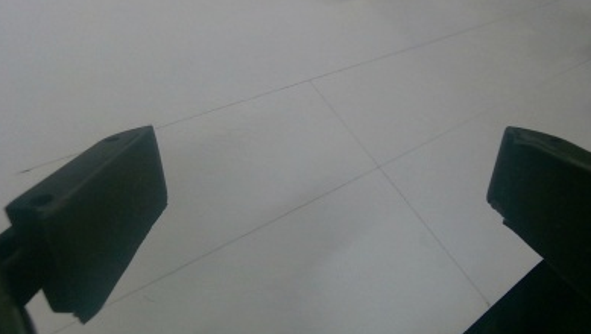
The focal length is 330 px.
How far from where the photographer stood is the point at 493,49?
0.337 metres

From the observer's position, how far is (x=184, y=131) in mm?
223

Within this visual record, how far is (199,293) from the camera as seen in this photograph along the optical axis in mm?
171

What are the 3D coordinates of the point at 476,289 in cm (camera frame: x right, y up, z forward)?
(11.0, -7.4, 19.5)

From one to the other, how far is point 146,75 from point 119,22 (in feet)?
0.216

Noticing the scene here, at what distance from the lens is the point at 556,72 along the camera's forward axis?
33.4cm

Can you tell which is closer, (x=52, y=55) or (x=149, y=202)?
(x=149, y=202)

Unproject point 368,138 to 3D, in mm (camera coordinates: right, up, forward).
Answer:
(54, 21, 245)

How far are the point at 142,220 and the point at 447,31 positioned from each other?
14.31 inches

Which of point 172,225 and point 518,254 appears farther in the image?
point 518,254

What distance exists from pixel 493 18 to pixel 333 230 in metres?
0.337

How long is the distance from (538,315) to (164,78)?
0.957 feet

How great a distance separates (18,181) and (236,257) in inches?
5.07

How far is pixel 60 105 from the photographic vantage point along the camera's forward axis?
0.219 metres

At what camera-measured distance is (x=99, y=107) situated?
0.223 meters

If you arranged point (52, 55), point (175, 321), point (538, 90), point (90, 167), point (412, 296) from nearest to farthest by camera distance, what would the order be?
point (90, 167)
point (175, 321)
point (412, 296)
point (52, 55)
point (538, 90)

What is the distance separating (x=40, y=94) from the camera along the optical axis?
221 millimetres

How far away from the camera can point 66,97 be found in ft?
0.729

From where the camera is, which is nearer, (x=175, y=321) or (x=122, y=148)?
(x=122, y=148)

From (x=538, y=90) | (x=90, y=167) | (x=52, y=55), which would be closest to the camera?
(x=90, y=167)

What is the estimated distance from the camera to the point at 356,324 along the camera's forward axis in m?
0.174

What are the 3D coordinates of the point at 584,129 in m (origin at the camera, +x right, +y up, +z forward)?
(0.264, 0.034, 0.291)

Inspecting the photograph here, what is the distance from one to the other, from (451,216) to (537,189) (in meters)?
0.154
